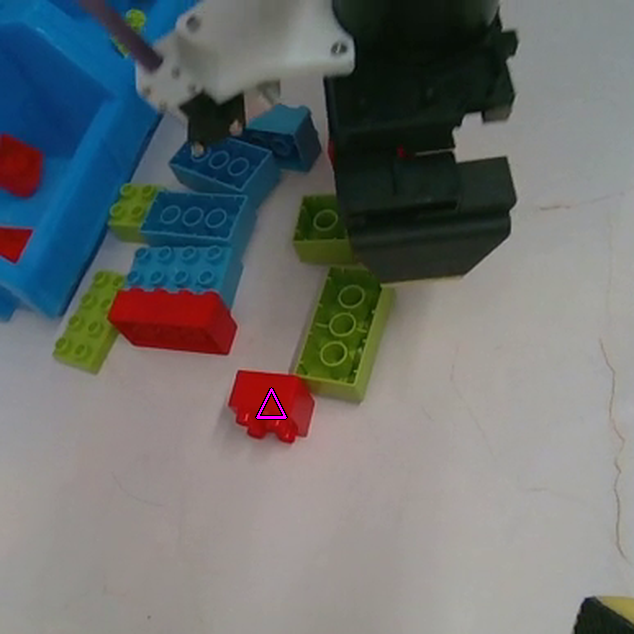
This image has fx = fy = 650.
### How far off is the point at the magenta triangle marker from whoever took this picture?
29.6 centimeters.

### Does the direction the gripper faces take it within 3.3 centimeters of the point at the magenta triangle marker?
Nope.

